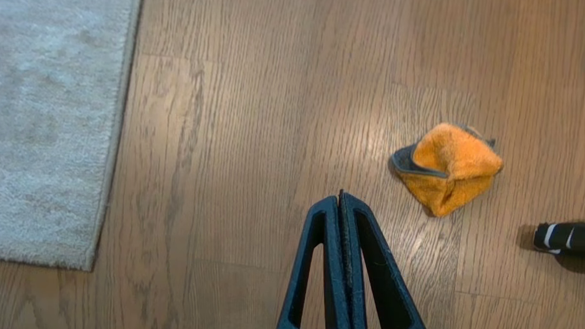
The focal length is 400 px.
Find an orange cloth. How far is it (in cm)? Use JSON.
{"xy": [460, 164], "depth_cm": 51.4}
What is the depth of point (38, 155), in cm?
59.4
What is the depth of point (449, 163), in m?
0.526
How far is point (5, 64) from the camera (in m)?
0.605
